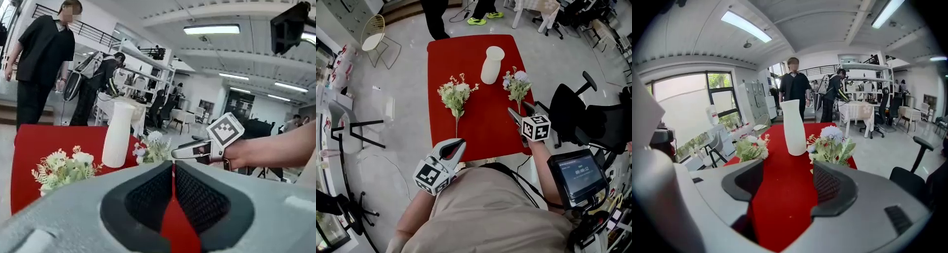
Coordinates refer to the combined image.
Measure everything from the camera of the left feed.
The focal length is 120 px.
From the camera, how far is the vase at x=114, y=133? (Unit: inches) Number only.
17.6

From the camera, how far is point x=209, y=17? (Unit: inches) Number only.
70.4

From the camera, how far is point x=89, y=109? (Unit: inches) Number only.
68.4

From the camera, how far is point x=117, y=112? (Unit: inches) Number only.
17.1

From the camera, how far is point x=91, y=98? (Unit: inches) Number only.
67.0

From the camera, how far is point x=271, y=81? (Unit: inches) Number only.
133.4

